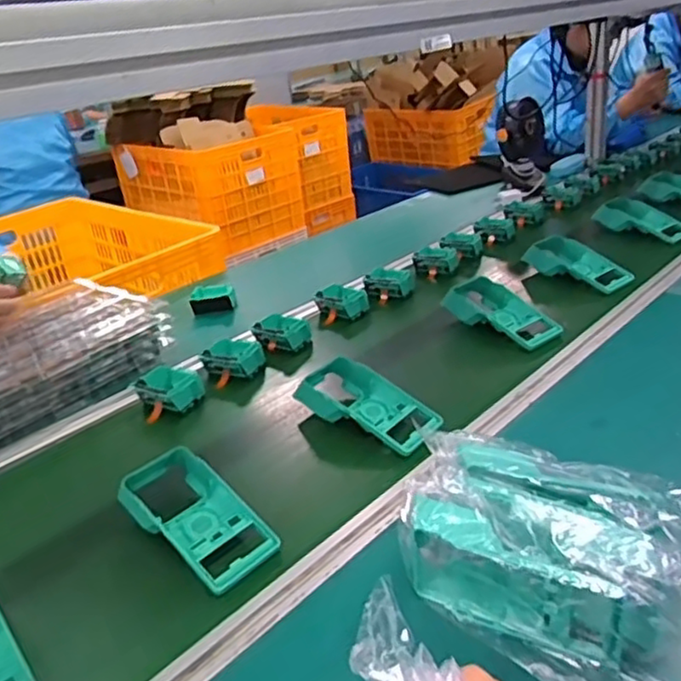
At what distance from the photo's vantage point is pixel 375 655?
1.350ft

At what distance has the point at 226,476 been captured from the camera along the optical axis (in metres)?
0.966

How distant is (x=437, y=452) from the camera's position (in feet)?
2.080

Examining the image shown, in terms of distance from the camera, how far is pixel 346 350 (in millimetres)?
1070

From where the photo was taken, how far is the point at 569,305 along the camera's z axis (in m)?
1.150

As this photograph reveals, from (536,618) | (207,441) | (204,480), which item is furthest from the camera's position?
(207,441)

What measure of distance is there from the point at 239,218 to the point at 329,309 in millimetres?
1494

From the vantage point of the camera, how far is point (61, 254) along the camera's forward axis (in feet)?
6.128

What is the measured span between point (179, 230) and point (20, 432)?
2.870 feet

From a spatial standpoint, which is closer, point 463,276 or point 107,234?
point 463,276

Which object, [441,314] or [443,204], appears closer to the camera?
[441,314]

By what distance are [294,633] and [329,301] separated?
2.088ft

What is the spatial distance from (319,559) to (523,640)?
7.56 inches

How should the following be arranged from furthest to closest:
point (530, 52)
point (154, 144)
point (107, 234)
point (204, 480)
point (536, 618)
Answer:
point (154, 144) > point (530, 52) > point (107, 234) > point (204, 480) > point (536, 618)

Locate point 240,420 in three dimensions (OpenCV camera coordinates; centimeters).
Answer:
(-14.2, 11.4, 96.2)

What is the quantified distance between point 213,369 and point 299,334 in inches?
5.69

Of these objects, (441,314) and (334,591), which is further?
(441,314)

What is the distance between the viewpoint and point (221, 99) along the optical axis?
265.7 cm

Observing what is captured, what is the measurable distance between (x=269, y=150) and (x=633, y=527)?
226.8 cm

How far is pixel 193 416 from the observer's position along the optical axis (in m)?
0.968

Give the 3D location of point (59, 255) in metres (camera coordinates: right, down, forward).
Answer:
(-0.783, -0.239, 1.854)

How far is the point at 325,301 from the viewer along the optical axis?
113.0 cm

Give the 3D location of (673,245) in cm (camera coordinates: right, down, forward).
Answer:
(68.0, -19.5, 133.0)
